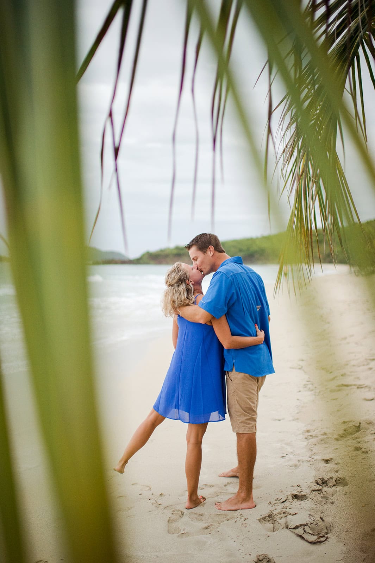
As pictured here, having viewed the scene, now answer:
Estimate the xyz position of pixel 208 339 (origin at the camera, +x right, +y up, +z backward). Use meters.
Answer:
(0.15, -0.41, -2.92)

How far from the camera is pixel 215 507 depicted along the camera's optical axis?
114 inches

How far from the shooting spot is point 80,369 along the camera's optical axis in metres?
0.29

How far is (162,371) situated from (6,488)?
7.14 m

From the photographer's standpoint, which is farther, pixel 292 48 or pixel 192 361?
pixel 192 361

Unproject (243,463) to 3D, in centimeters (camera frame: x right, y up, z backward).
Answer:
(38, -123, -280)

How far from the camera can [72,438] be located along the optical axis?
0.30 metres

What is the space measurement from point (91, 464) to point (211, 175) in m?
0.30

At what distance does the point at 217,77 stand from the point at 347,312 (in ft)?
30.9

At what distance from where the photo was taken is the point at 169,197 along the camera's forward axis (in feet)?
1.45

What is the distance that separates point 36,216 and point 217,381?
2.76m

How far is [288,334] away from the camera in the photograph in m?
8.91

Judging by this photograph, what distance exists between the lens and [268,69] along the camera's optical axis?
1.13 feet

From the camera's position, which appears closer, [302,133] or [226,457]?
[302,133]

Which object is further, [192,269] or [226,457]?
[226,457]

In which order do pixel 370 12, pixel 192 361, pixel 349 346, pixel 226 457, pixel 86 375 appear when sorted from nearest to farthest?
pixel 86 375 < pixel 370 12 < pixel 192 361 < pixel 226 457 < pixel 349 346

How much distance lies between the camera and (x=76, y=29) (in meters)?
0.28

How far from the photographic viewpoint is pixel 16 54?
0.98 ft

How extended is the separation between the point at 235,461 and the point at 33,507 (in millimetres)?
1639

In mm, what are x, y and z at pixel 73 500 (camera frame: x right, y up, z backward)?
(-88, -170, -323)

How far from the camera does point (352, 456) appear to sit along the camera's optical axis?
1.69 ft

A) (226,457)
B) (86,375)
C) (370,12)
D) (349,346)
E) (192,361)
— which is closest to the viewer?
(86,375)

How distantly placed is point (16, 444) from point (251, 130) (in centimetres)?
36
